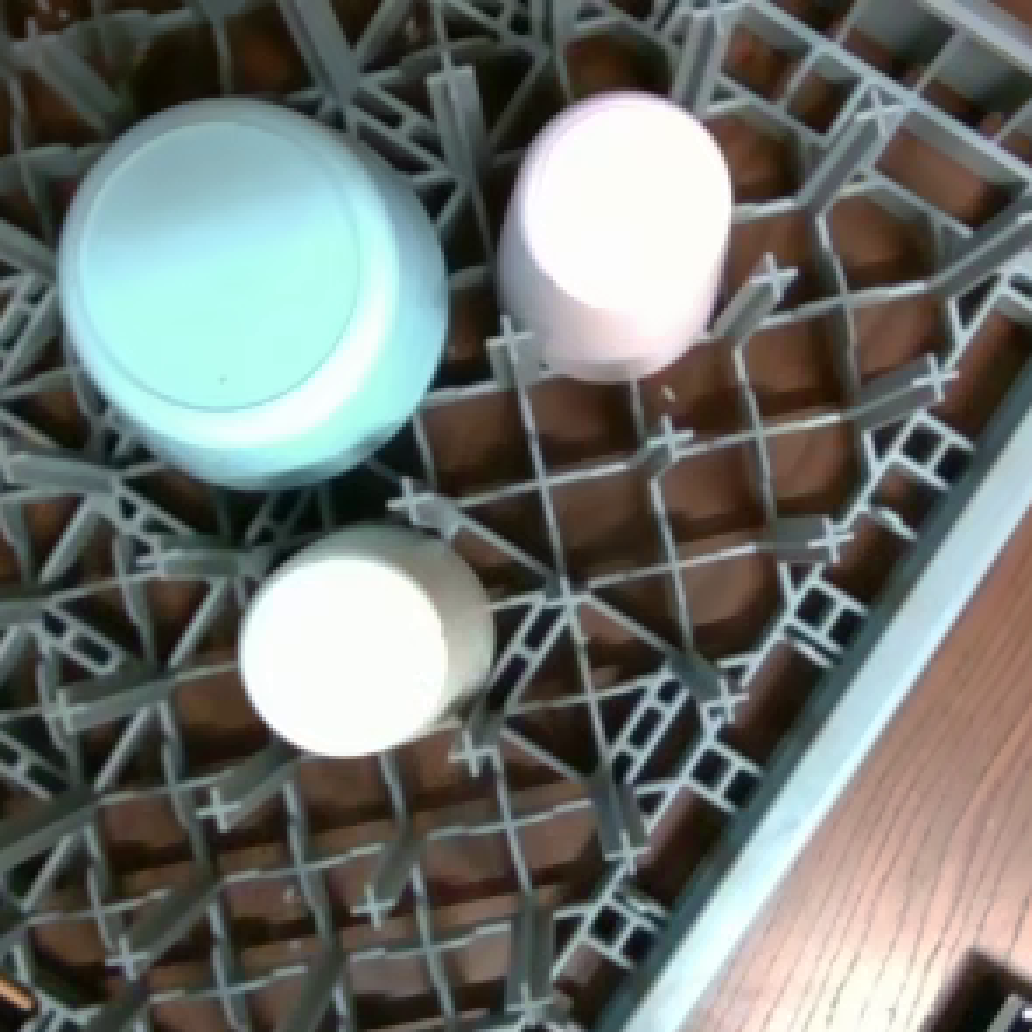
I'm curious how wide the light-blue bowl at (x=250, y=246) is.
4.4 inches
